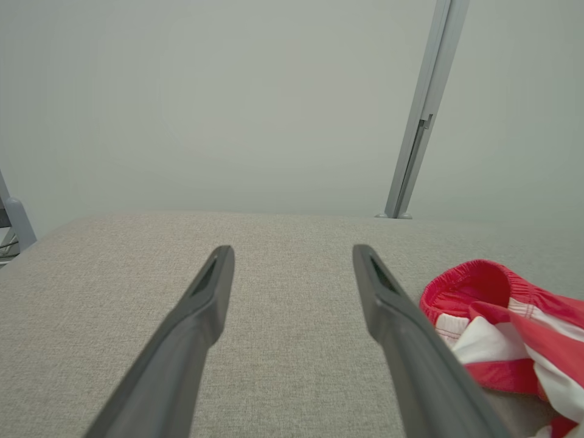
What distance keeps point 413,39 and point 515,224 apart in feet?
1.980

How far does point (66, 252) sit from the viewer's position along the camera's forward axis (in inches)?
14.40

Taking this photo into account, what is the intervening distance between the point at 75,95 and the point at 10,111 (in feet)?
0.518

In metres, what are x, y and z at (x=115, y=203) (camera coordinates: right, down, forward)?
(-0.445, -0.039, 0.763)

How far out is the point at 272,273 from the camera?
13.14 inches

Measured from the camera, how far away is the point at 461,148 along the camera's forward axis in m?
0.747

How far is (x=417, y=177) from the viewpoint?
2.563ft

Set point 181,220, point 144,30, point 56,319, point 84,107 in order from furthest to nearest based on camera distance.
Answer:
point 84,107
point 144,30
point 181,220
point 56,319

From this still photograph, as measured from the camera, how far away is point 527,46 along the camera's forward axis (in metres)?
0.640

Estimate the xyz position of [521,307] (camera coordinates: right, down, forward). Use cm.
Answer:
(19.2, 7.4, 23.6)

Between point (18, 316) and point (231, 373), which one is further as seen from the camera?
point (18, 316)

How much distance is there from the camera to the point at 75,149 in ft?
2.297

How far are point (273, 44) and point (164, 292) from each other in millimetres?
547

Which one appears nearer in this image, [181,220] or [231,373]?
[231,373]

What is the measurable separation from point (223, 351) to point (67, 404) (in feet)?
0.361

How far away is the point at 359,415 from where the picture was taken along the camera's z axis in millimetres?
201

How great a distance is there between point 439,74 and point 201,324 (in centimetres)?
77.5

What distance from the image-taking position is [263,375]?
0.224 meters

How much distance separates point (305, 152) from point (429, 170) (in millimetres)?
330

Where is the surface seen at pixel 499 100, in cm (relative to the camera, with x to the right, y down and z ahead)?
(49.4, -28.2, 69.4)

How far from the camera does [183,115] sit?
679 millimetres

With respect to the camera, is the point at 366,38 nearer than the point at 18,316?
No

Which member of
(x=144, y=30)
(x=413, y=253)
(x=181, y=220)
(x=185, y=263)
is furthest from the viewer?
(x=144, y=30)
